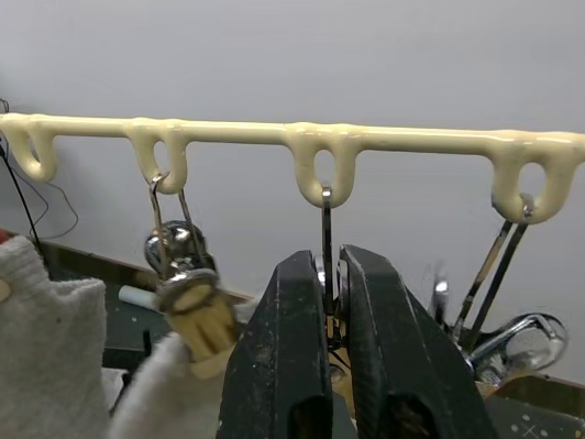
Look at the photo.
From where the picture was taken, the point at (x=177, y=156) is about 13 centimeters away.
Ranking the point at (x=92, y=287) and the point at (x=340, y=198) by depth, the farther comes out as the point at (x=92, y=287).
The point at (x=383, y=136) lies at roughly 10 centimeters from the camera.
